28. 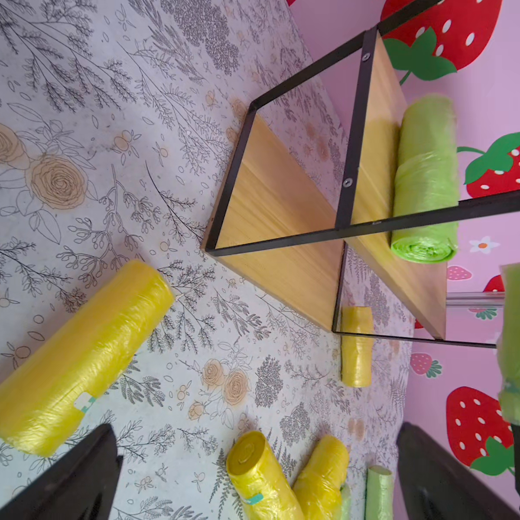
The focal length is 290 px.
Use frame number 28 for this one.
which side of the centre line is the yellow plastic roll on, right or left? Left.
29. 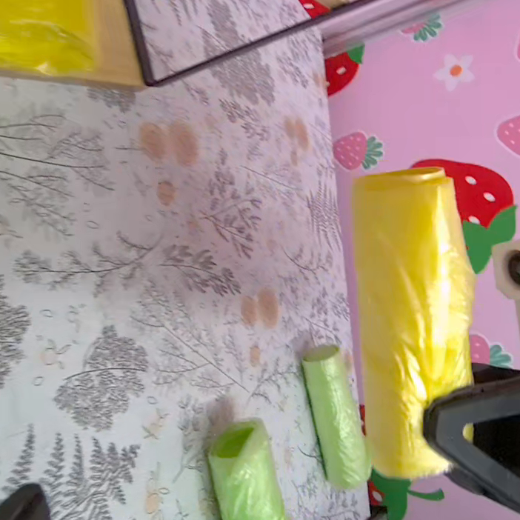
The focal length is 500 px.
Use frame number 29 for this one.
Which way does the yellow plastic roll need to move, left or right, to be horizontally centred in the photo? Left.
